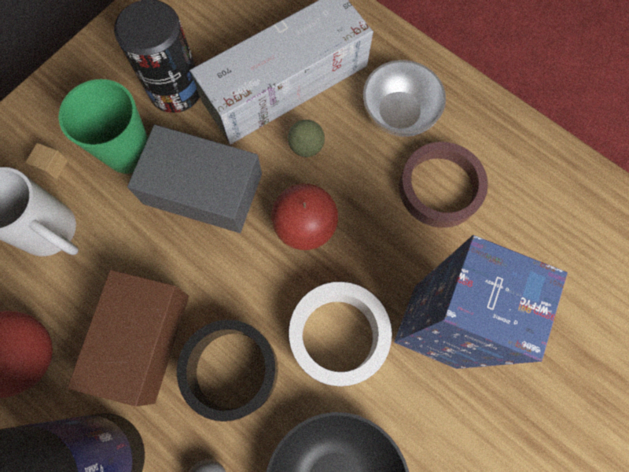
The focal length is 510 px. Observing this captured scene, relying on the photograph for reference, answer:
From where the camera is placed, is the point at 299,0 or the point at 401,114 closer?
the point at 401,114

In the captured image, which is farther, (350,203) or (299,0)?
(299,0)

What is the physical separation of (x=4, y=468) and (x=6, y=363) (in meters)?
0.204

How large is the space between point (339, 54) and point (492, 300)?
34.8 centimetres

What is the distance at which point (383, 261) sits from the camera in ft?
1.885

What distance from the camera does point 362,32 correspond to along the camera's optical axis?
0.577 metres

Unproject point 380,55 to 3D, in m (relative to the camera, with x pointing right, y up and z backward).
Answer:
(0.084, 0.228, -0.647)

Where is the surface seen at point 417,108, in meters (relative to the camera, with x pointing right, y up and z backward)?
(0.126, 0.155, -0.623)

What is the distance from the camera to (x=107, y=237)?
1.896ft

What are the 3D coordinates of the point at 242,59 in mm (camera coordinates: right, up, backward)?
(-79, 195, -566)

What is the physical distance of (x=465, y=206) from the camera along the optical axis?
23.38 inches

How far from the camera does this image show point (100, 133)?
0.583 metres

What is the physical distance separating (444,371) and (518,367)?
79 mm

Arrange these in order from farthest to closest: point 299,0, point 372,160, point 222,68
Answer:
point 299,0, point 372,160, point 222,68

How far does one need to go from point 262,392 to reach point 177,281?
0.162 meters

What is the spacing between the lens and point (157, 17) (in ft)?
1.689

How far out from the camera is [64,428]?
399 millimetres

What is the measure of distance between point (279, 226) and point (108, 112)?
0.234 metres

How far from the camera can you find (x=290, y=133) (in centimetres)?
57.9

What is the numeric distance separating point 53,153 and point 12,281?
14.8 centimetres

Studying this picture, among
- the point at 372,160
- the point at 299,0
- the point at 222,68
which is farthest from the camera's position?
the point at 299,0

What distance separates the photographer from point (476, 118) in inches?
24.60
